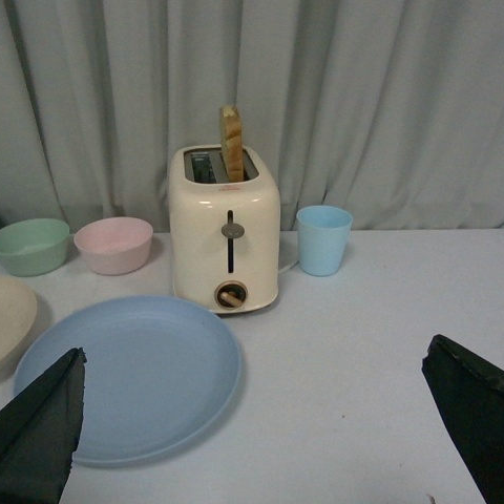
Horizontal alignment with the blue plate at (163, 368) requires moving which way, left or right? left
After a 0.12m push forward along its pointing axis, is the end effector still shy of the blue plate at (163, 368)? Yes
